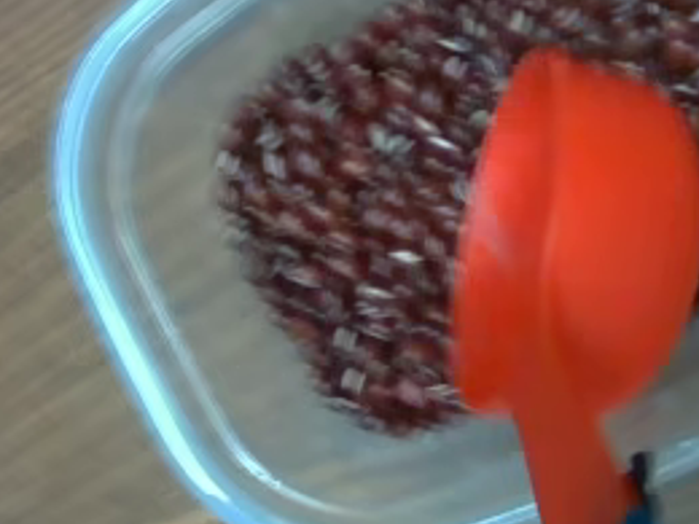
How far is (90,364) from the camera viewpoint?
256 millimetres

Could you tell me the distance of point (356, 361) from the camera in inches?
7.94

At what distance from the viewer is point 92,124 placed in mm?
168

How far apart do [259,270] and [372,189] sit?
3.3 centimetres

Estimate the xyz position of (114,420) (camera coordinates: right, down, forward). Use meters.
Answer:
(-0.068, 0.046, 0.255)

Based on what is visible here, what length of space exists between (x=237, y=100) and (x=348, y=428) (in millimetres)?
88

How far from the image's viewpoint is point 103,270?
0.551 ft

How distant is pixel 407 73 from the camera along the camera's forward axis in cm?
19.2

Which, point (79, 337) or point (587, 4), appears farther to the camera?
point (79, 337)

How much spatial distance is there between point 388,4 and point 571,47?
0.040 meters

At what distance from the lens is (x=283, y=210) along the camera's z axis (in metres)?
0.201

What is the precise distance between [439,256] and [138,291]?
0.065 metres

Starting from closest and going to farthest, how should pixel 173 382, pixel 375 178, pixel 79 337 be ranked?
pixel 173 382
pixel 375 178
pixel 79 337

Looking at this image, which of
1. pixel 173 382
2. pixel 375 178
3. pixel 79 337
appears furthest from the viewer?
pixel 79 337

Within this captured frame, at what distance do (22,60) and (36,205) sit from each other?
0.135ft

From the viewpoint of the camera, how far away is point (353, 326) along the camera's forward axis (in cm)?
20.1

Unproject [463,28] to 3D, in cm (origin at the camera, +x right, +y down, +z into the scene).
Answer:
(2.4, -4.9, 18.6)

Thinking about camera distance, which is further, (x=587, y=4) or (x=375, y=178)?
(x=375, y=178)

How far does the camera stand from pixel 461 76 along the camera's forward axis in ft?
0.617

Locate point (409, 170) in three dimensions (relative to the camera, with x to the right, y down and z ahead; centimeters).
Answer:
(1.4, -2.0, 19.4)

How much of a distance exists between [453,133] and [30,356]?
0.148 meters

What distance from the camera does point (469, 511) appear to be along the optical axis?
150mm
